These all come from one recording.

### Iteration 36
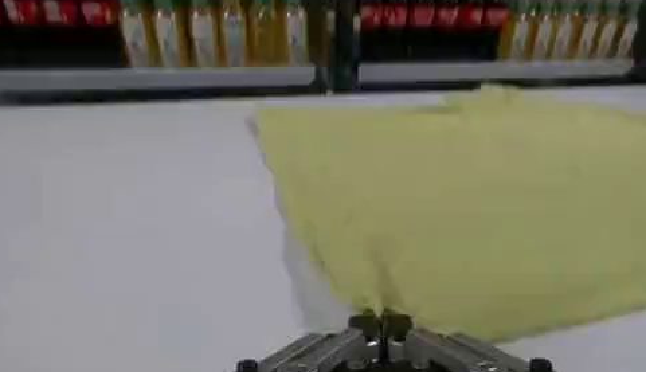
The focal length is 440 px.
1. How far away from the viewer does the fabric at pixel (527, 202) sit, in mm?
372 millimeters.
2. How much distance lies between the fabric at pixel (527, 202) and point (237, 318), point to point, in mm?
265 millimeters.
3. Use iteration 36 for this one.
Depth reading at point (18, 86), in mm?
987 millimeters.

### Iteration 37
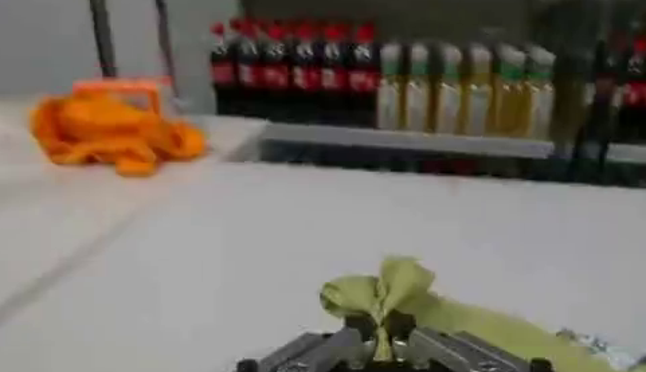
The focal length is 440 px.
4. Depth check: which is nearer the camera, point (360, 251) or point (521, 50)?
Point (360, 251).
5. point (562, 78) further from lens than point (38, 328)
Yep.
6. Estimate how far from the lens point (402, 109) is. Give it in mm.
1096 millimeters.
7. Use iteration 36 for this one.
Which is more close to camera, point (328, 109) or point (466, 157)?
Point (466, 157).
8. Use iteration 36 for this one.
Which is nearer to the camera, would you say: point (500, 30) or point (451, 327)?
Point (451, 327).

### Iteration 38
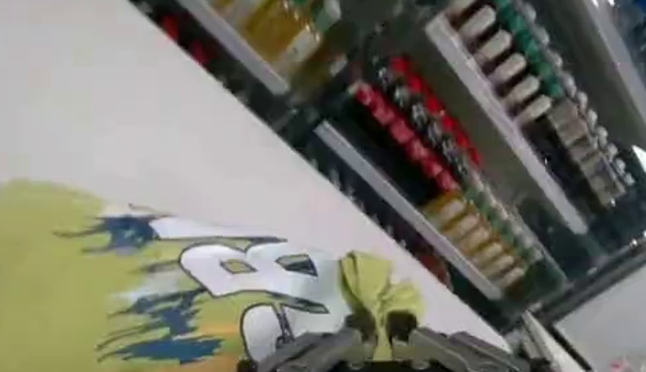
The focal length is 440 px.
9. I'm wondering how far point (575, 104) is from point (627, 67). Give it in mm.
177 millimeters.
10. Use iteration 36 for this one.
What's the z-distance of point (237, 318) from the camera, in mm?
244 millimeters.
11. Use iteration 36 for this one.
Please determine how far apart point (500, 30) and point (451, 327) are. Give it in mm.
1183 millimeters.
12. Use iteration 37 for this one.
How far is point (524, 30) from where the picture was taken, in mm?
1243 millimeters.
